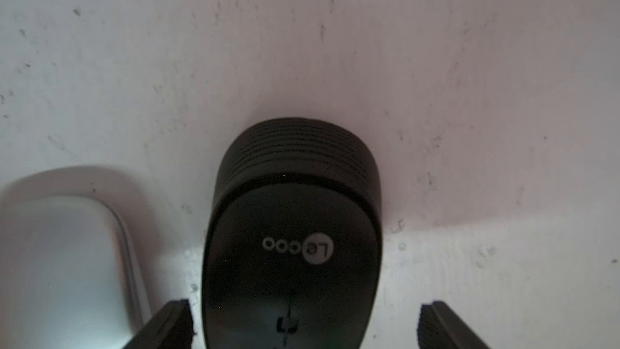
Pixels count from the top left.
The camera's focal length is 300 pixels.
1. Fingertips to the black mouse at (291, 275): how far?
0.7 inches
